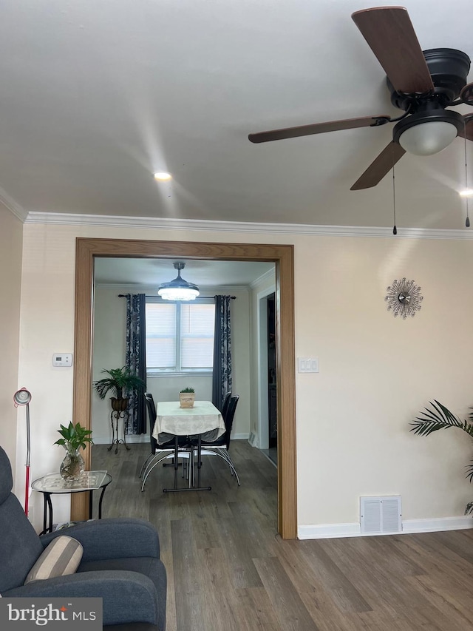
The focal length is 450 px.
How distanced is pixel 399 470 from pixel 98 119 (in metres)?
3.37

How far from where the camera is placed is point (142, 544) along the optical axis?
2.20 metres

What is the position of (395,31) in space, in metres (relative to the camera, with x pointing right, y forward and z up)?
(0.39, 1.11, 0.70)

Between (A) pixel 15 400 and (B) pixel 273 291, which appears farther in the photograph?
(B) pixel 273 291

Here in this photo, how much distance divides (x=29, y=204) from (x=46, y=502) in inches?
80.9

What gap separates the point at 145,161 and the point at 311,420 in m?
2.33

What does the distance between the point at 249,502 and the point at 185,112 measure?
3645 millimetres

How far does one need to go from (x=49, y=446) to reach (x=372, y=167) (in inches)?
112

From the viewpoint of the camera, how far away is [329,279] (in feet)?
12.2

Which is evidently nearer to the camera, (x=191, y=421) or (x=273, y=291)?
(x=191, y=421)

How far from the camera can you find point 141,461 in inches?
235

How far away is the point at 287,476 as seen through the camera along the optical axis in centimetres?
355

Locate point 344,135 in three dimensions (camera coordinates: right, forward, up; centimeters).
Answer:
(51, 212, 85)

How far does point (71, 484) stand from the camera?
2.85m

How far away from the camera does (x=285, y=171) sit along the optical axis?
2547 millimetres

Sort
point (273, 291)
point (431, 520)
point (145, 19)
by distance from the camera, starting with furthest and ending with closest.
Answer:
1. point (273, 291)
2. point (431, 520)
3. point (145, 19)

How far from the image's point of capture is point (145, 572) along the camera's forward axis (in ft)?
6.57

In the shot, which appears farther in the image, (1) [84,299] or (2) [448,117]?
(1) [84,299]

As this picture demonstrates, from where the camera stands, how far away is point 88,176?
2.61m

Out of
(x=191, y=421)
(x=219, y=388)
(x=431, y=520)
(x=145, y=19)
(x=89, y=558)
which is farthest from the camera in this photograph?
(x=219, y=388)

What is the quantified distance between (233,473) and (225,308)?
2.94 m

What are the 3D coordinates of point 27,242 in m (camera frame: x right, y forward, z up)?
(-1.55, 3.33, 0.54)

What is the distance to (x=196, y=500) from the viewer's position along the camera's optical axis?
4.44m
